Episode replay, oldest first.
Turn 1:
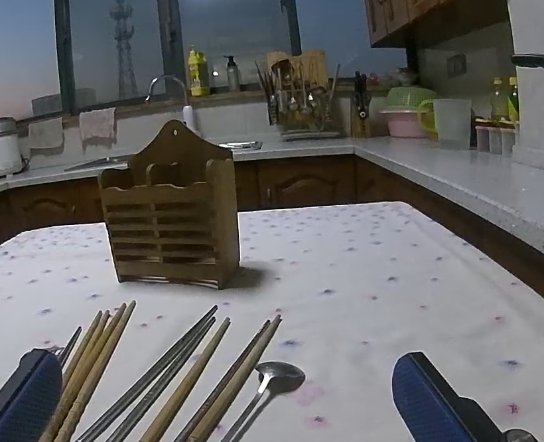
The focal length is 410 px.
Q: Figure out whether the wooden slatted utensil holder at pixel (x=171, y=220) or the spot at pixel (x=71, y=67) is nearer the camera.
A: The wooden slatted utensil holder at pixel (x=171, y=220)
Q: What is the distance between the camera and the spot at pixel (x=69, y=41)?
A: About 2007mm
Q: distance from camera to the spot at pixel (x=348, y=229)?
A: About 618mm
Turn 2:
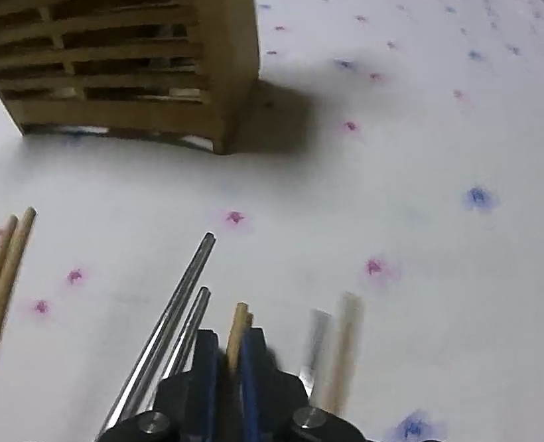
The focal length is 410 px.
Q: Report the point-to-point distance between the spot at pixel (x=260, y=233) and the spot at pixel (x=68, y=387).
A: About 90mm
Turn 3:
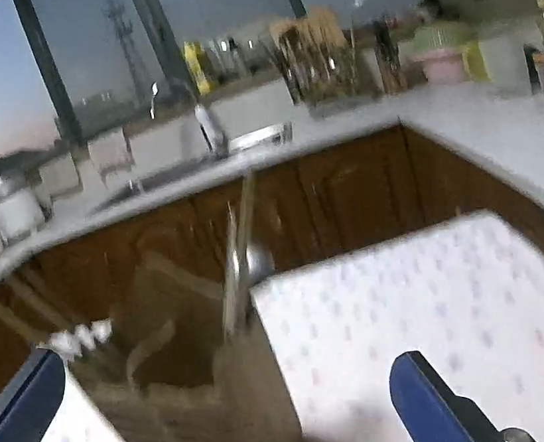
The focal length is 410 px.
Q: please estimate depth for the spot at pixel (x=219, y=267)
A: About 1384mm
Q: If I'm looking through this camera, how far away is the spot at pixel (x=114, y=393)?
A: About 263mm
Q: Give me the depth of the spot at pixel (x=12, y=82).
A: About 1878mm
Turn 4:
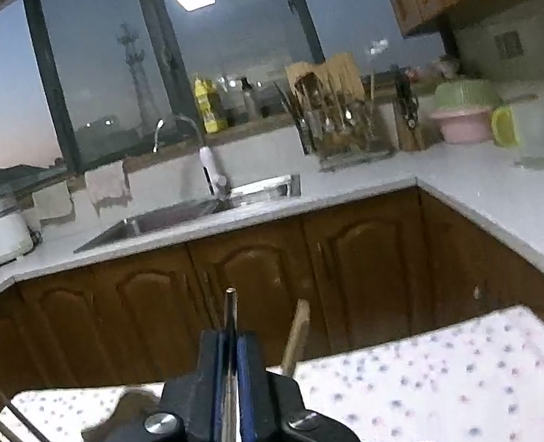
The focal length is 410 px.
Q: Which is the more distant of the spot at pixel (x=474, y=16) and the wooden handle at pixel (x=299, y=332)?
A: The spot at pixel (x=474, y=16)
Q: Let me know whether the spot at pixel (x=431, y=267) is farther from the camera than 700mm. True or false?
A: True
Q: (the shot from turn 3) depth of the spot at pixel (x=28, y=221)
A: About 1645mm
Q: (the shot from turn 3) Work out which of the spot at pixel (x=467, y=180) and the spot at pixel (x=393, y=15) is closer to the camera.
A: The spot at pixel (x=467, y=180)
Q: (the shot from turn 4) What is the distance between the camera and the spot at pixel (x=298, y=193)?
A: About 1283mm
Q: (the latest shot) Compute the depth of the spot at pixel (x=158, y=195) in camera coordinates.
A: About 1746mm
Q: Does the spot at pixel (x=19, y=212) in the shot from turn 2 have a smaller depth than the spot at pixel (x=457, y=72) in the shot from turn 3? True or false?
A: True
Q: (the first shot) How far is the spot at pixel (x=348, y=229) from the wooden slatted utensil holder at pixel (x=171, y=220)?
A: About 292mm
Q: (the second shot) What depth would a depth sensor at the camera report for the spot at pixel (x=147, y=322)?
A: About 133mm
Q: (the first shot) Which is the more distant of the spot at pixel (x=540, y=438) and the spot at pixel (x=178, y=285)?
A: The spot at pixel (x=178, y=285)
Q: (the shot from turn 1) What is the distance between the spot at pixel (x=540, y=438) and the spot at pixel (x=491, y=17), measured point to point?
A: About 1393mm
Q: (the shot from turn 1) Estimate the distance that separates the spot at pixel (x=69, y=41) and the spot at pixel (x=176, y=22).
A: About 651mm
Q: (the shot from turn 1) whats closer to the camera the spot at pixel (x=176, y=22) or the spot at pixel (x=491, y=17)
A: The spot at pixel (x=491, y=17)
